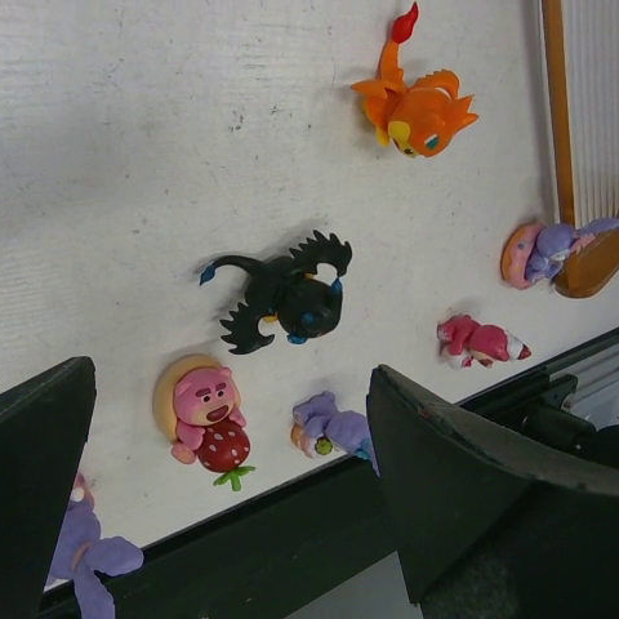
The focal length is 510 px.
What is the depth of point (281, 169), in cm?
30.5
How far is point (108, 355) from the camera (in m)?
0.28
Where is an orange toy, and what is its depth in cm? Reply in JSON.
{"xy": [422, 115], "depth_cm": 28.4}
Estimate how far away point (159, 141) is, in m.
0.26
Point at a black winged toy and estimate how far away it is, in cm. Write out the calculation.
Location: (284, 293)
Endpoints: (274, 258), (297, 343)
Size in pixels = sqrt((297 - 274)^2 + (343 - 258)^2) = 88 px
Actual size: about 5.4 cm
Depth = focal length * actual size / size in pixels = 510 * 5.4 / 88 = 31.3 cm
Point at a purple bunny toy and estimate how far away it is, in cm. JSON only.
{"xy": [81, 553], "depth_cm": 24.3}
